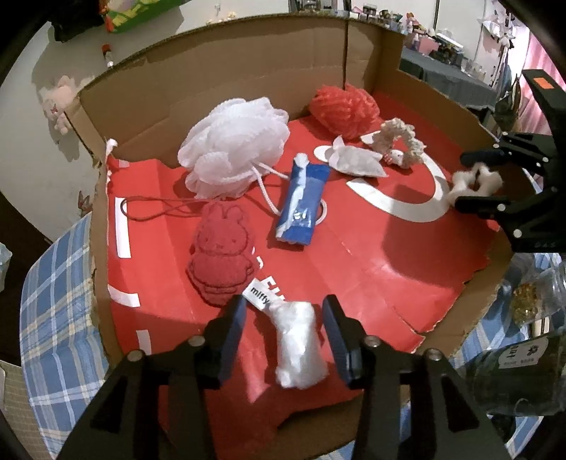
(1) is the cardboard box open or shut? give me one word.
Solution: open
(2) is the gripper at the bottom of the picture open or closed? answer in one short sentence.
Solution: the gripper is open.
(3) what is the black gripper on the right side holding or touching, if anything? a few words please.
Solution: a fluffy white thing
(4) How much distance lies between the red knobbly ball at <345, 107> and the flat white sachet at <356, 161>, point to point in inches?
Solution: 2.5 inches
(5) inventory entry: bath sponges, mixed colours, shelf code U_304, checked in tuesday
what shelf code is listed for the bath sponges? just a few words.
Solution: shelf code U_304
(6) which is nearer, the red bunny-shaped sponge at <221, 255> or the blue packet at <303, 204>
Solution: the red bunny-shaped sponge
